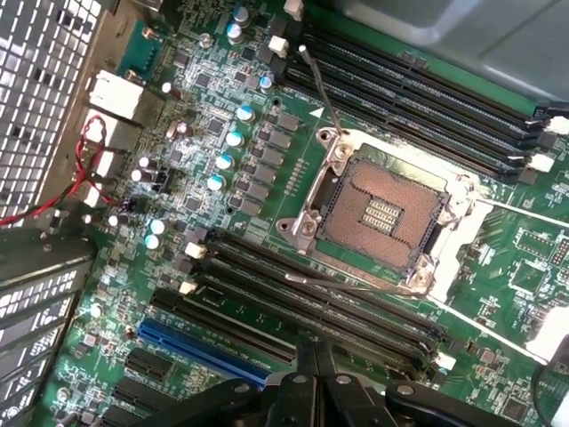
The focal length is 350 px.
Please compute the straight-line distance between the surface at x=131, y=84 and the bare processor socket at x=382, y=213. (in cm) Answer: 14.9
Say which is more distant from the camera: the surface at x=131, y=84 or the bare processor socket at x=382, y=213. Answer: bare processor socket at x=382, y=213
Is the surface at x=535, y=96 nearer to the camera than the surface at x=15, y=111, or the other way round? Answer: surface at x=15, y=111
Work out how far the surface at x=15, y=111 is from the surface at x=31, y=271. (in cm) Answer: 7.2
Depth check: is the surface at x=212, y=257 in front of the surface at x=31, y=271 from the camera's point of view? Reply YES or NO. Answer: NO
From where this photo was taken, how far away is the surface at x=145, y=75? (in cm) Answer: 19.6
